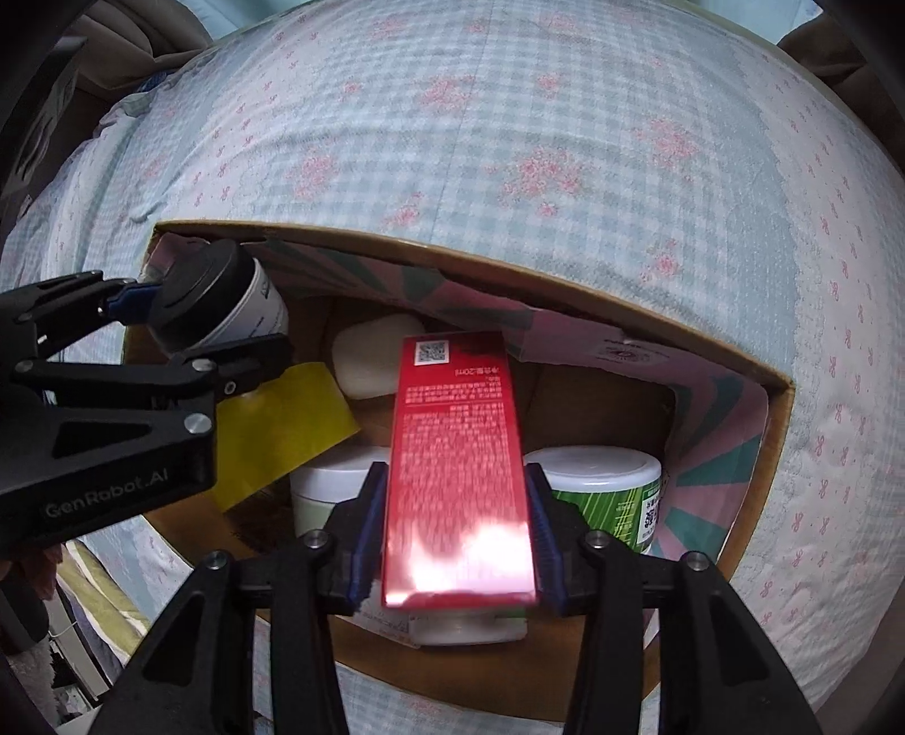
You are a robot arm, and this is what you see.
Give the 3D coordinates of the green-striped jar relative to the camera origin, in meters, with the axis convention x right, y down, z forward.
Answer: 0.056, 0.039, 0.115
